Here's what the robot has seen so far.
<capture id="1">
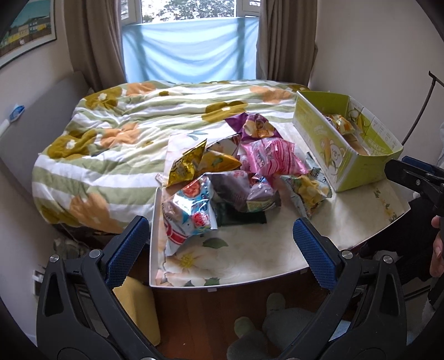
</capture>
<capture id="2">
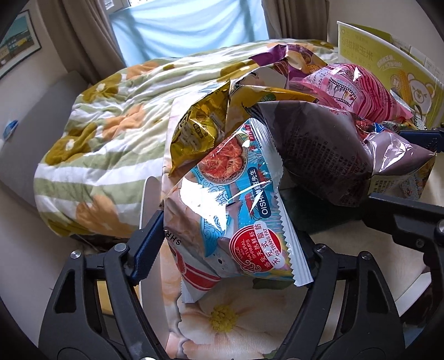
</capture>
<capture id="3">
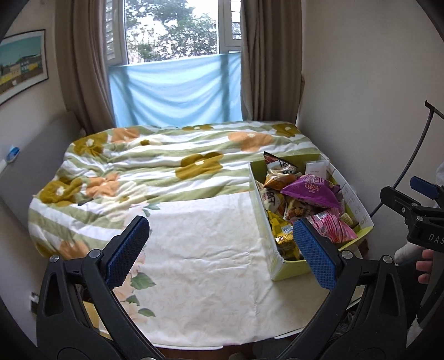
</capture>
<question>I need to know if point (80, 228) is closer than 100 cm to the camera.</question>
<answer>yes</answer>
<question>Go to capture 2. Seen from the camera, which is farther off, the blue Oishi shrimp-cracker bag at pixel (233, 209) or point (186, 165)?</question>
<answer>point (186, 165)</answer>
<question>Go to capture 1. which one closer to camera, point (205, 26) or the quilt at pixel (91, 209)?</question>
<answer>quilt at pixel (91, 209)</answer>
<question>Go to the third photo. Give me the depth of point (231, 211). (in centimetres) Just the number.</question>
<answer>48.7</answer>
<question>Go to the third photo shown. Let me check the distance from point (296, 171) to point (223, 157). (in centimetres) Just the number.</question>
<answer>54.1</answer>
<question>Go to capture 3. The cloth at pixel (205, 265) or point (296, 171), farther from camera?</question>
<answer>point (296, 171)</answer>
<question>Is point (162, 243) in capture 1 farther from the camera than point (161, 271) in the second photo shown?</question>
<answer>yes</answer>
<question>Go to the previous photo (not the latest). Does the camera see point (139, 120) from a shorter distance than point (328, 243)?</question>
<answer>no</answer>
